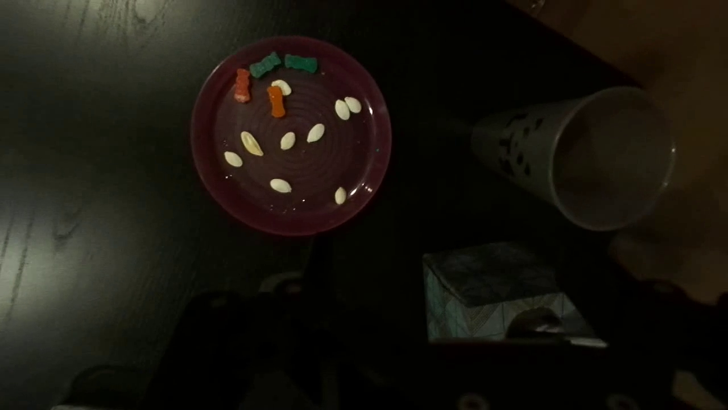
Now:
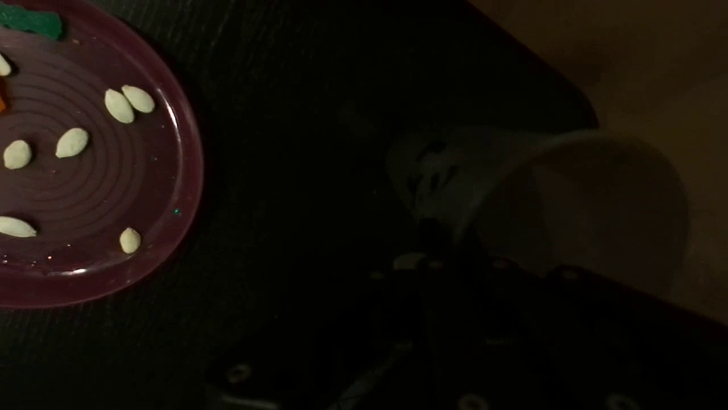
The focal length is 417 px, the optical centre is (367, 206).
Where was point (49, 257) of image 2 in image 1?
[294, 207]
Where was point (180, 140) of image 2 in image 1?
[374, 129]
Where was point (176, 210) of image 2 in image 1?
[370, 176]
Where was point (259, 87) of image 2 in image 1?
[419, 95]
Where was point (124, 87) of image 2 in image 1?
[346, 98]
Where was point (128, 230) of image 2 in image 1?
[340, 189]
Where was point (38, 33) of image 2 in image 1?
[305, 70]
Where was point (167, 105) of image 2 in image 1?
[369, 107]
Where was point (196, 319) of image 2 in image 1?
[373, 256]
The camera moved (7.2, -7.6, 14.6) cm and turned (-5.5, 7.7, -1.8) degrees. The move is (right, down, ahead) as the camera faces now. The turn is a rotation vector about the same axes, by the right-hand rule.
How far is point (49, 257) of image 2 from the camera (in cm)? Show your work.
In image 1: (294, 207)
Lens distortion: small
With the camera's turn undone = (294, 207) rotated by (5.5, -7.7, 1.8) degrees = (235, 163)
Disparity in x = 235 - 49 = 186 px
Pixels from centre = 235 - 367 = -132 px
Depth = (focal length * move right - pixels from centre * move ahead) / disparity = (417 * 7.2 - (-132) * 14.6) / 186 = (3002.4 - (-1927.2)) / 186 = 4929.6 / 186 = 26.5 cm
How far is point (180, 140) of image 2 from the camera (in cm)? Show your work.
In image 1: (374, 129)
Lens distortion: small
With the camera's turn undone = (374, 129) rotated by (5.5, -7.7, 1.8) degrees = (320, 85)
Disparity in x = 320 - 180 = 140 px
Pixels from centre = 320 - 367 = -47 px
Depth = (focal length * move right - pixels from centre * move ahead) / disparity = (417 * 7.2 - (-47) * 14.6) / 140 = (3002.4 - (-686.2)) / 140 = 3688.6 / 140 = 26.3 cm
